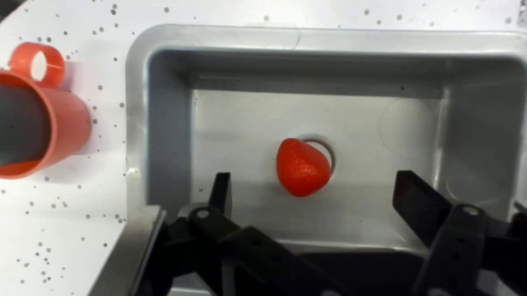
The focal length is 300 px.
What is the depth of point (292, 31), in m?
0.185
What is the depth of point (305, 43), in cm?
18.5
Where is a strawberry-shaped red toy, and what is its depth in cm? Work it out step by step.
Position in the image: (301, 169)
Opposite edges: (276, 167), (333, 167)
Size in the image = 333 − 276 = 57 px
Physical size ≈ 4.5 cm
Depth = focal length × physical size / size in the image = 300 × 4.5 / 57 = 23.7 cm
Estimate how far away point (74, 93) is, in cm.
20.6
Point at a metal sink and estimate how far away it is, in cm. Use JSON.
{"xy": [136, 115], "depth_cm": 19.8}
